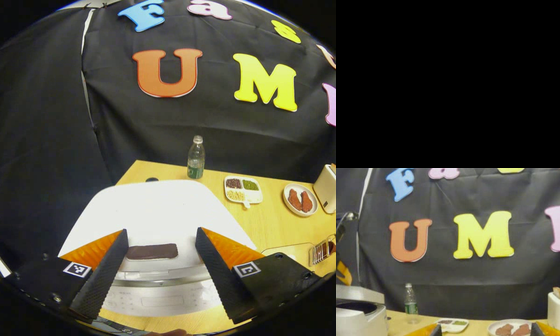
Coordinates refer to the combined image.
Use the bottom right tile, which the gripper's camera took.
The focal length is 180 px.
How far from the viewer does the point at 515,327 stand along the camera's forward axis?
0.657 metres

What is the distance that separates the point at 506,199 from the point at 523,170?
28.5cm

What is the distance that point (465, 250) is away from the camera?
3.429ft

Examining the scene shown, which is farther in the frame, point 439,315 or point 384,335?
point 439,315

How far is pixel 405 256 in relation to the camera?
1.158 m

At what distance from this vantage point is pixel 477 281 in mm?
987

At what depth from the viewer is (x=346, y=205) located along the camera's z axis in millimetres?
1148

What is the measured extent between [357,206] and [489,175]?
104.2 cm

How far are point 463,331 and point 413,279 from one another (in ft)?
1.812

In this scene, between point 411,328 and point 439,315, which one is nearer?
point 411,328

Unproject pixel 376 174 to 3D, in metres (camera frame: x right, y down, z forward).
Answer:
(-0.701, -0.796, 1.397)

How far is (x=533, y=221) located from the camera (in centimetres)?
91.7

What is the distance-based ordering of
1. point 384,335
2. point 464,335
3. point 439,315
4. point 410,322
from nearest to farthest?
point 384,335
point 464,335
point 410,322
point 439,315

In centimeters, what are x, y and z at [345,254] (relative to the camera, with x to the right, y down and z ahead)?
(-76.5, 1.6, 114.6)

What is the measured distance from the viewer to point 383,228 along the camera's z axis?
1253 mm

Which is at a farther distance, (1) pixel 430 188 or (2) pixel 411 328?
(1) pixel 430 188

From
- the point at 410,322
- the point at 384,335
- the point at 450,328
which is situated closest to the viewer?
the point at 384,335

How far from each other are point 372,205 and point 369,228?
22.1 cm

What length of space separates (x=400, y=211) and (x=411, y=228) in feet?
0.617

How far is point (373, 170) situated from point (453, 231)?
1.122 meters

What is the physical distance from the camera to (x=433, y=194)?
3.872 feet

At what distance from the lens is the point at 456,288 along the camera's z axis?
3.353 feet

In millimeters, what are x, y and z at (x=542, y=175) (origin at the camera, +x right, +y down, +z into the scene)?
(583, -579, 928)
